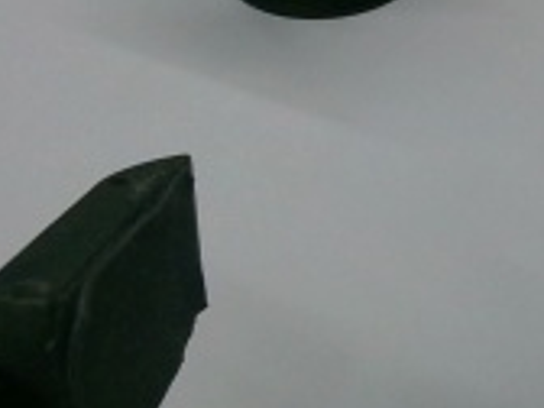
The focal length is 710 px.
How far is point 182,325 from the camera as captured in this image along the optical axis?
0.310 ft

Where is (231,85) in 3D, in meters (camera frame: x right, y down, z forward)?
(-0.013, -0.041, 0.250)

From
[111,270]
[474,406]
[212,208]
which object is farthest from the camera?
[212,208]

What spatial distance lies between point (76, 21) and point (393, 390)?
201 millimetres

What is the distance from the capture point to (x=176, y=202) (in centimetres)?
9.1

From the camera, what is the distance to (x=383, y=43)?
0.838ft

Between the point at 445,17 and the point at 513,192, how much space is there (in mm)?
94

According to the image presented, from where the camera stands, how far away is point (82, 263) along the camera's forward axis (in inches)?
2.87

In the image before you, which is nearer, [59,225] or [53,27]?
[59,225]

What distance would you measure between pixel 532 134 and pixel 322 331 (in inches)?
3.70

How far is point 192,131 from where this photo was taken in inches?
9.33

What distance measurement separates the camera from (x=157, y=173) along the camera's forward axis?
0.092 metres

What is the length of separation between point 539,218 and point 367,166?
54 millimetres

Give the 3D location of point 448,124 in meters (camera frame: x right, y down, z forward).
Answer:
(0.057, -0.026, 0.221)

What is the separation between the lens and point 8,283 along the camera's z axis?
0.070 meters

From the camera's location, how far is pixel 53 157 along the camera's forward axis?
9.35 inches

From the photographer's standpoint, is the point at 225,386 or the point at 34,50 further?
the point at 34,50

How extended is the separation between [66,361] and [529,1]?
24.6 cm

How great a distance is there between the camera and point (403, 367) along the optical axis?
0.552ft

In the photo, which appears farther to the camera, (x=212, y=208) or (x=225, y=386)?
(x=212, y=208)

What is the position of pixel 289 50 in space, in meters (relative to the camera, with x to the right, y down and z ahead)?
(0.007, -0.057, 0.260)

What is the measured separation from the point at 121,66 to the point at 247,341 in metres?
0.129

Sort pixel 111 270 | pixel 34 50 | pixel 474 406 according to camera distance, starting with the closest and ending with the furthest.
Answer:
pixel 111 270 → pixel 474 406 → pixel 34 50
